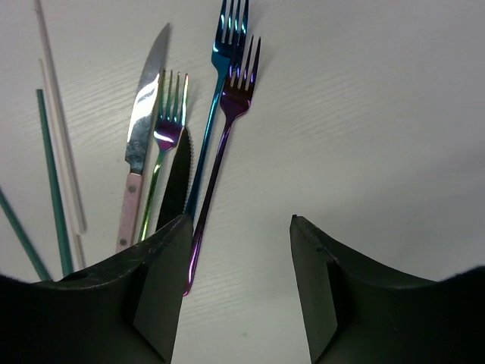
| gripper tip distance to the pink-handled knife at [145, 122] (meters) | 0.136 |
| jaw tip to the green fork at [168, 129] distance (meters) | 0.121 |
| the purple fork at [231, 106] distance (gripper tips) (meters) | 0.113 |
| TCP to the blue fork at [228, 45] along tool axis (meters) | 0.142 |
| fingertips to the black knife at [176, 178] along approach axis (meters) | 0.077 |
| gripper lateral delta to the black knife at [176, 178] (meters) | left 0.052 |
